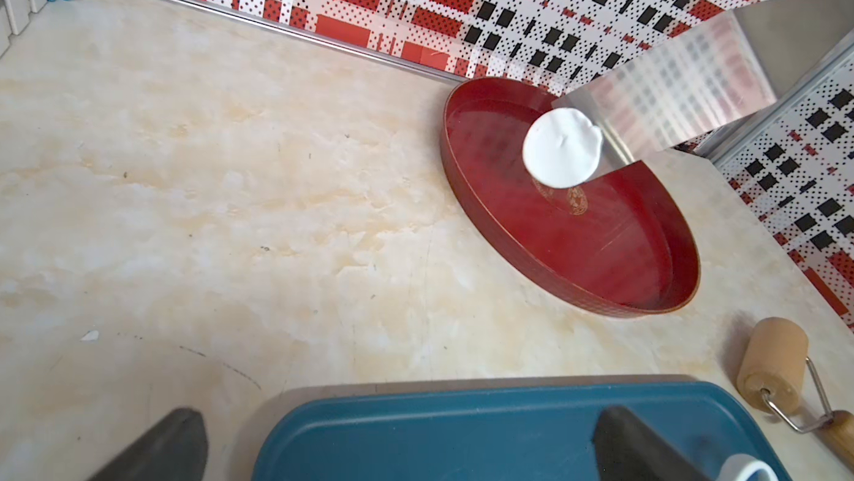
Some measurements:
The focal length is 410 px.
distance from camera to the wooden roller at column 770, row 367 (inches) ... 13
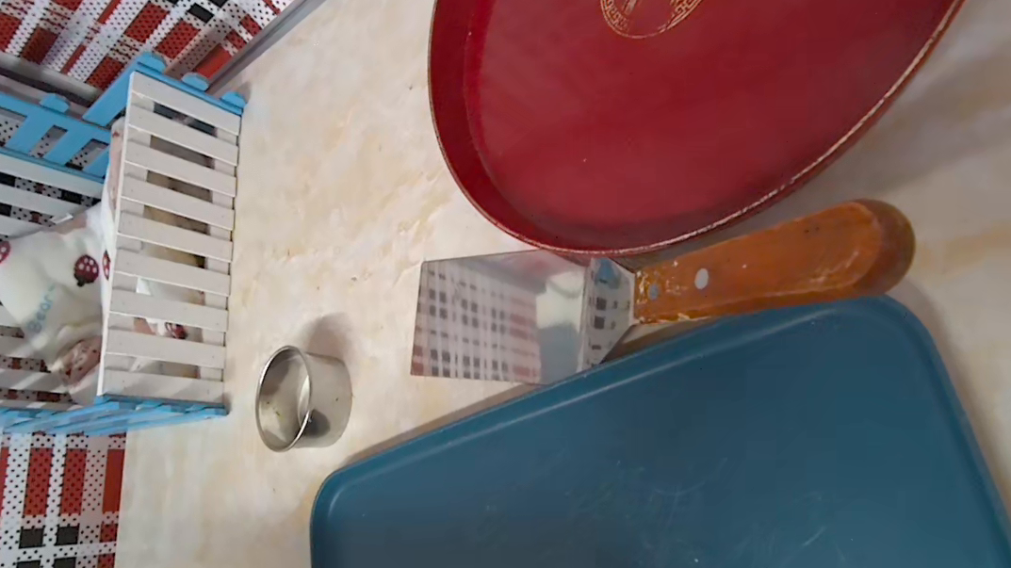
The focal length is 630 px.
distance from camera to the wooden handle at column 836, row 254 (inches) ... 7
